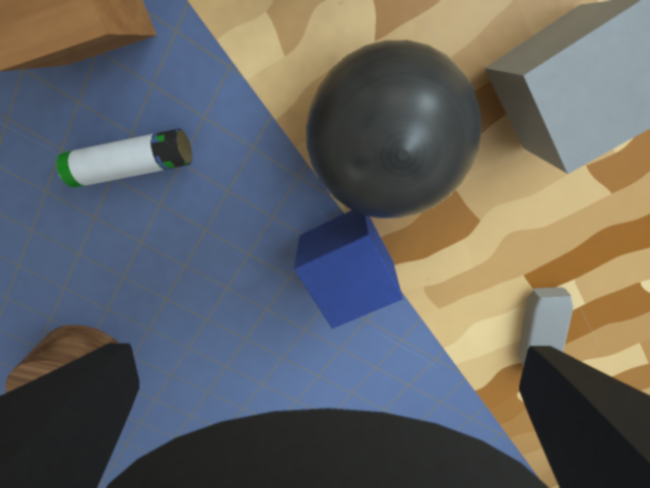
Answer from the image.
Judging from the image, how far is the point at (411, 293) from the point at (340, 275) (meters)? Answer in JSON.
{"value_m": 0.055}
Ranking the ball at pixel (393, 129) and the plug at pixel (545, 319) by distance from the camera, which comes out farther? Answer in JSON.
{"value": "plug"}
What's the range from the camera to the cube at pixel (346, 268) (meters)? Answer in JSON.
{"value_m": 0.159}
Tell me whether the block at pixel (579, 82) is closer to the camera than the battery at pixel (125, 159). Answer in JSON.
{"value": true}
